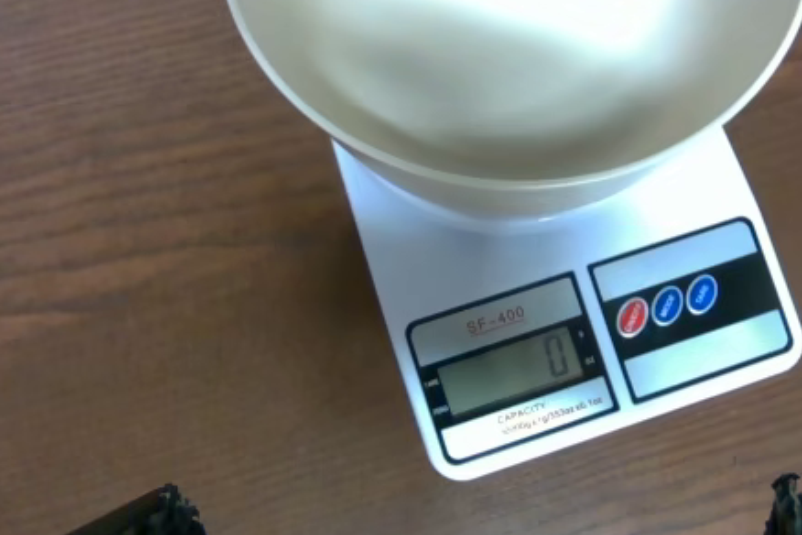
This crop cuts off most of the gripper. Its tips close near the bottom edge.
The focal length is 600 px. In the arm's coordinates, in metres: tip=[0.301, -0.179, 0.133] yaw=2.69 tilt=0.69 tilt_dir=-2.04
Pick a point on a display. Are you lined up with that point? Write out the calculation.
Display: pixel (535, 363)
Spot straight below the gripper: (473, 487)
Offset right in the picture ≈ 0.022 m
Offset up in the picture ≈ 0.046 m
Picture right, in the arm's axes = (cos(yaw), sin(yaw)) = (cos(2.69), sin(2.69)) = (-0.900, 0.436)
Picture up, in the arm's axes = (-sin(yaw), cos(yaw)) = (-0.436, -0.900)
Move = offset right × picture right + offset up × picture up = 0.022 × (-0.900, 0.436) + 0.046 × (-0.436, -0.900) = (-0.040, -0.032) m
New position = tip + move = (0.301, -0.179) + (-0.040, -0.032) = (0.261, -0.211) m
Distance to move = √((-0.040)² + (-0.032)²) = 0.051 m
Lined up (within 0.02 m)? 0.051 ≥ 0.02, so no
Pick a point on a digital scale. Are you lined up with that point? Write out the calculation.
Digital scale: pixel (583, 319)
Spot straight below the gripper: (473, 487)
Offset right in the picture ≈ 0.041 m
Offset up in the picture ≈ 0.063 m
Picture right, in the arm's axes = (cos(yaw), sin(yaw)) = (cos(2.69), sin(2.69)) = (-0.900, 0.436)
Picture up, in the arm's axes = (-sin(yaw), cos(yaw)) = (-0.436, -0.900)
Move = offset right × picture right + offset up × picture up = 0.041 × (-0.900, 0.436) + 0.063 × (-0.436, -0.900) = (-0.064, -0.039) m
New position = tip + move = (0.301, -0.179) + (-0.064, -0.039) = (0.237, -0.218) m
Distance to move = √((-0.064)² + (-0.039)²) = 0.075 m
Lined up (within 0.02 m)? 0.075 ≥ 0.02, so no
